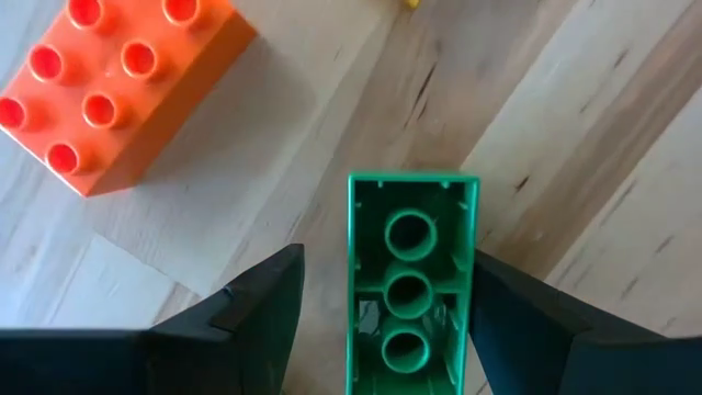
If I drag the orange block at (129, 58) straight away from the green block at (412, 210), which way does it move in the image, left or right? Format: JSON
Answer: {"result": "left"}
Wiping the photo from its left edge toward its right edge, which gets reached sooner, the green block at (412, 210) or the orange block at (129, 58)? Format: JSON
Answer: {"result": "the orange block"}
